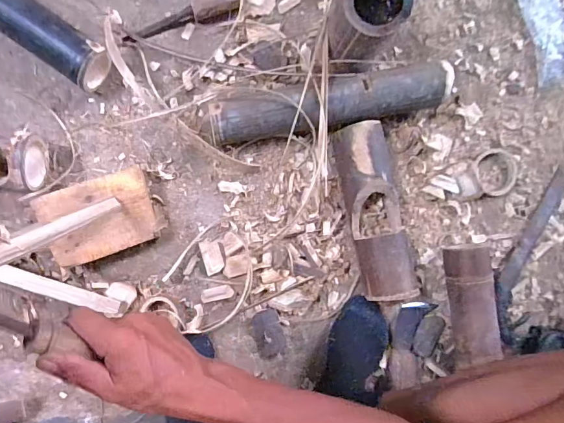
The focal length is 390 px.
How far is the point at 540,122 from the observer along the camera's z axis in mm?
760

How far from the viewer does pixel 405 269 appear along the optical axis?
62.8 cm

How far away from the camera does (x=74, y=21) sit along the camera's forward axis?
65.6 centimetres

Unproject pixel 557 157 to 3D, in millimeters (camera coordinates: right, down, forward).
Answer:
(460, -83, 757)

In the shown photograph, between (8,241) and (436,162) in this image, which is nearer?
(8,241)

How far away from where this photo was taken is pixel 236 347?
631 mm

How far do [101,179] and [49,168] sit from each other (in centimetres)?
9.9

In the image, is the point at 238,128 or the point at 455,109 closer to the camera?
the point at 238,128

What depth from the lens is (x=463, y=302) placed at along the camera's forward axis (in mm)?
650

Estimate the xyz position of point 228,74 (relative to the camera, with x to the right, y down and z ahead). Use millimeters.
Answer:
(-92, -216, 668)

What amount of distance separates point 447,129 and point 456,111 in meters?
0.03

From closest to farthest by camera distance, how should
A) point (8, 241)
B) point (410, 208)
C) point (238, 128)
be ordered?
point (8, 241), point (238, 128), point (410, 208)

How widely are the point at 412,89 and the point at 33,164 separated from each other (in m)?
0.58

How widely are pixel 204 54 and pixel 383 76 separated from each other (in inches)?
11.09

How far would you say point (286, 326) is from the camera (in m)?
0.64

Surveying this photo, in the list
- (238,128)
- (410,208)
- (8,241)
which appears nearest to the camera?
(8,241)

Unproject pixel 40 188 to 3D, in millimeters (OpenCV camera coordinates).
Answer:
(-374, -34, 574)

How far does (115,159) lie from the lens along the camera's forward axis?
631 mm

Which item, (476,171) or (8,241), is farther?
(476,171)

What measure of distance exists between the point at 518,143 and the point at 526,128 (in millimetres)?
30

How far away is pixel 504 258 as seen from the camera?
2.333 feet

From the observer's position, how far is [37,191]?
0.57 metres

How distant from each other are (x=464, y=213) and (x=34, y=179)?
2.284 ft
